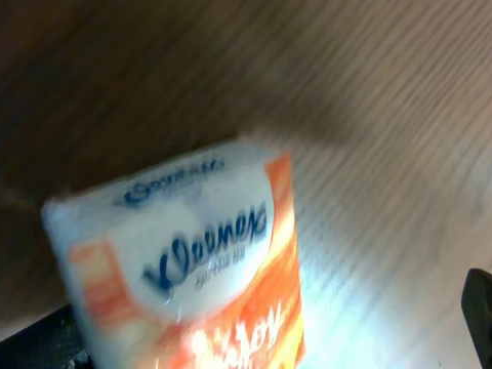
How far off is the packet from the fingertips in each gripper direction? Report lengths in centimeters. Tell me briefly. Estimate: 2.2 centimeters left, 3.3 centimeters up and 1.6 centimeters back.
